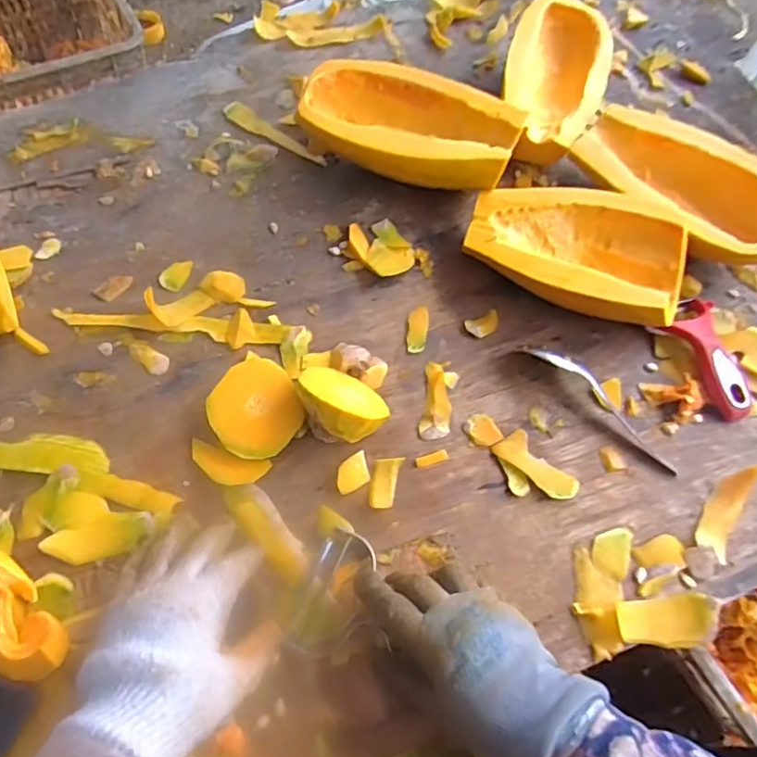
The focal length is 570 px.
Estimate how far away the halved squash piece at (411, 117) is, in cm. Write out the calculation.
Edge pixels: (303, 86), (511, 159)
Actual size across the line of sight ≈ 22.6 cm
Apparent size = √((511 − 303)² + (159 − 86)²) = 220 px
Depth = focal length × actual size ÷ apparent size = 570 × 22.6 ÷ 220 = 58.6 cm
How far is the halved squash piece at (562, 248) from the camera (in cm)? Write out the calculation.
Edge pixels: (469, 221), (684, 275)
Actual size across the line of sight ≈ 21.0 cm
Apparent size = √((684 − 469)² + (275 − 221)²) = 222 px
Depth = focal length × actual size ÷ apparent size = 570 × 21.0 ÷ 222 = 53.9 cm
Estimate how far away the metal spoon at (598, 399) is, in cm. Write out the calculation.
Edge pixels: (523, 347), (677, 474)
Actual size across the line of sight ≈ 17.3 cm
Apparent size = √((677 − 523)² + (474 − 347)²) = 200 px
Depth = focal length × actual size ÷ apparent size = 570 × 17.3 ÷ 200 = 49.3 cm
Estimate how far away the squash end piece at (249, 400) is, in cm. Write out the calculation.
Edge pixels: (221, 444), (290, 375)
Actual size across the line of sight ≈ 8.1 cm
Apparent size = √((290 − 221)² + (444 − 375)²) = 98 px
Depth = focal length × actual size ÷ apparent size = 570 × 8.1 ÷ 98 = 47.1 cm
